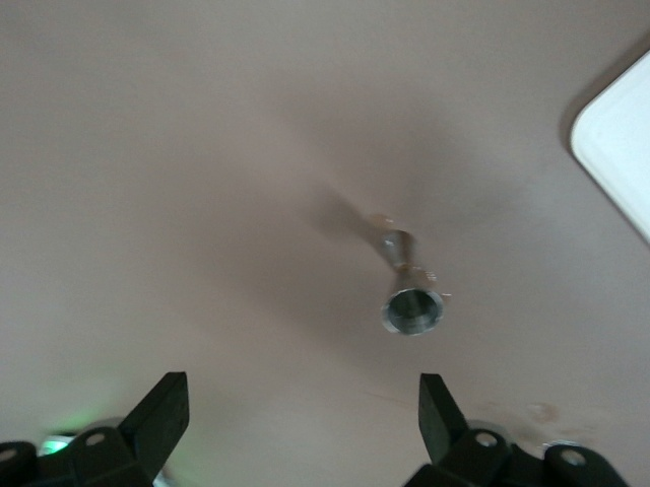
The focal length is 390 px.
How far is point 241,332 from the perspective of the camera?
1.572 feet

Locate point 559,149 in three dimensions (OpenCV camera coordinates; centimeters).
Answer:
(21.8, -9.3, 36.8)

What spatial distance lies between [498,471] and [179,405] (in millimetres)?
108

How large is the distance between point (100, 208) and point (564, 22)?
1.509 ft

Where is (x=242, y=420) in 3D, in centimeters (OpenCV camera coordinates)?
(-12.2, 24.5, 55.6)

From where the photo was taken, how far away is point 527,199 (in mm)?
392

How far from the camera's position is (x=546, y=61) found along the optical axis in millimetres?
332

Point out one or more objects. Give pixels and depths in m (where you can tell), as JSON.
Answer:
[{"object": "rabbit drawing", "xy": [622, 142], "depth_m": 0.361}, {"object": "small metal jigger", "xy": [411, 302]}]

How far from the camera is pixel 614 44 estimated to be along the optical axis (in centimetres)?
32.6

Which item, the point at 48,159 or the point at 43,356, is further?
the point at 43,356

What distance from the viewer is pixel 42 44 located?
33.3 cm

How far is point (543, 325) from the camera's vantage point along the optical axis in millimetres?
466

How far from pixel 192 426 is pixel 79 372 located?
0.17 m

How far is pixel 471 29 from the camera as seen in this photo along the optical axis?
32.2cm

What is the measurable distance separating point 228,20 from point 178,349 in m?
0.38

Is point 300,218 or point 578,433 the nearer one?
point 300,218

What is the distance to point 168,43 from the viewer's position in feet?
1.08

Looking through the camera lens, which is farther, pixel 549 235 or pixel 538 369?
pixel 538 369
